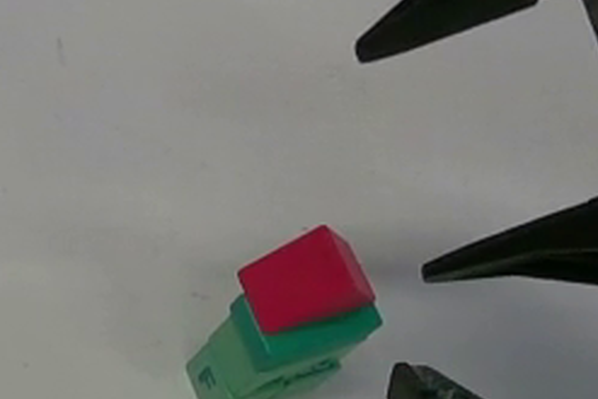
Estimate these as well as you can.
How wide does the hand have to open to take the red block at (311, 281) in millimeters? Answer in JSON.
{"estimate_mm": 32}

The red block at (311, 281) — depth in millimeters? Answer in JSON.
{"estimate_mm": 374}

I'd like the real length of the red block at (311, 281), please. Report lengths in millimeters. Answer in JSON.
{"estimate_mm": 46}

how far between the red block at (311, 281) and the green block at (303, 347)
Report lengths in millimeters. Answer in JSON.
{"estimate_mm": 31}

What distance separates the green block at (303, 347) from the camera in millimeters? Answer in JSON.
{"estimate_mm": 389}

